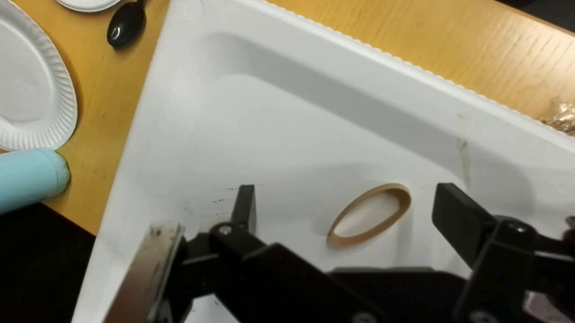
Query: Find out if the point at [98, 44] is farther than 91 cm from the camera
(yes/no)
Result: No
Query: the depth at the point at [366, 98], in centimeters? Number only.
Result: 18.8
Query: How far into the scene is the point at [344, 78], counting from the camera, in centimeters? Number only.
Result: 19.0
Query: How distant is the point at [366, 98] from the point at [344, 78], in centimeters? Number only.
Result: 1.7
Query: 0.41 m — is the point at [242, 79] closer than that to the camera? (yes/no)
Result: Yes
